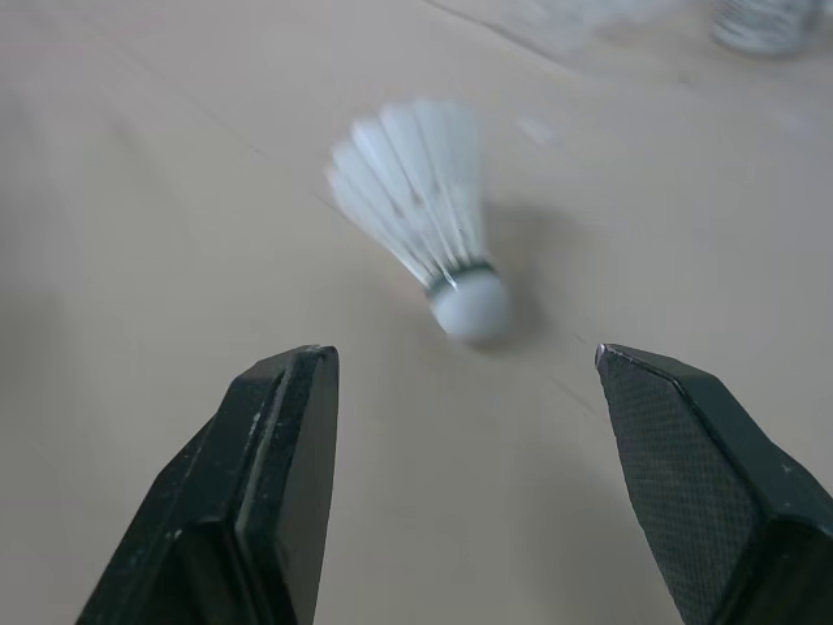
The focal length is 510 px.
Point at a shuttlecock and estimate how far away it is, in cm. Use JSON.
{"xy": [404, 176], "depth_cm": 18.2}
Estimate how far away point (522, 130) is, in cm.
26.1
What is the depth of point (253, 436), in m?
0.064
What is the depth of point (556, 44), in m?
0.315
